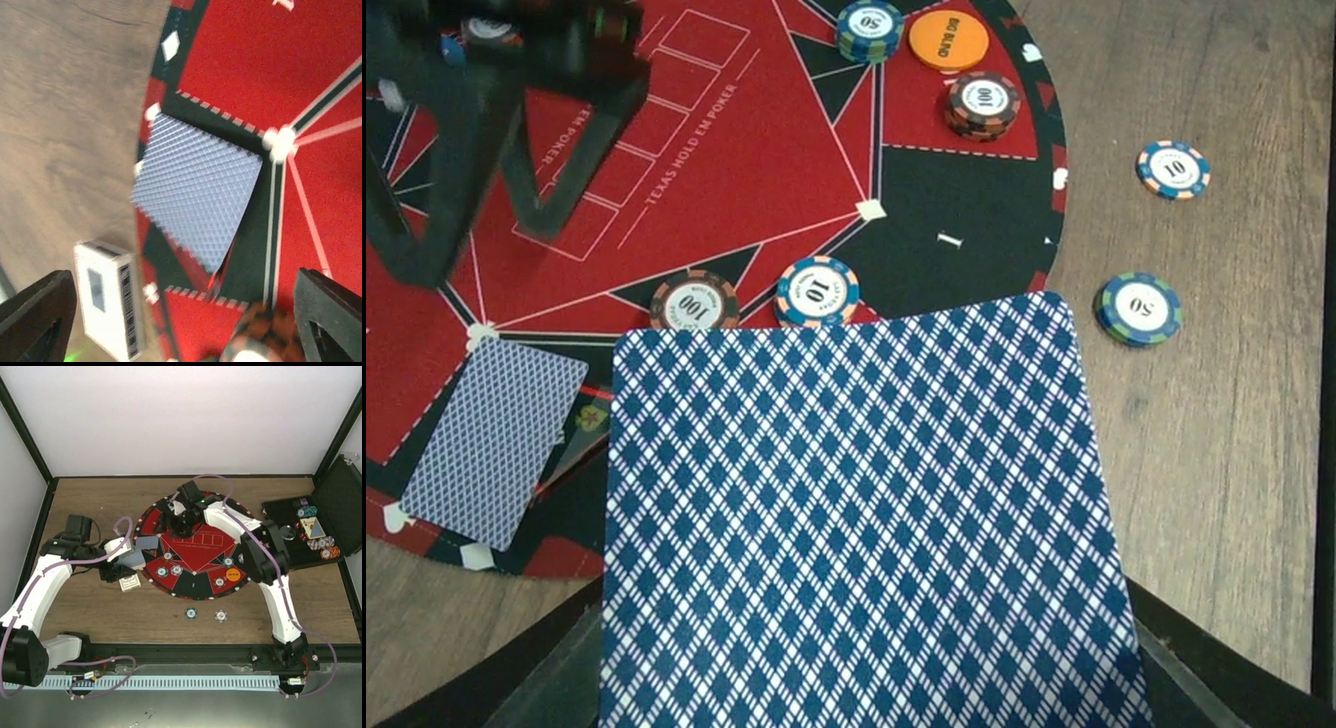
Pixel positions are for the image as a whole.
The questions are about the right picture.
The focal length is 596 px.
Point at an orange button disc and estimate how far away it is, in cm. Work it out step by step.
Position in the image: (951, 42)
Edges: (909, 42), (987, 42)
Size in the image = 987 - 909 = 78 px
Real size ≈ 4.9 cm
Depth = focal length × real size / size in the image = 596 × 4.9 / 78 = 37.4 cm
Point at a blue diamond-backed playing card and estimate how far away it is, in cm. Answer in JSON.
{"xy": [859, 517], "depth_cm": 7.0}
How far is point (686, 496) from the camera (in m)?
0.072
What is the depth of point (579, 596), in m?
0.073
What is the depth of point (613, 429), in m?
0.075
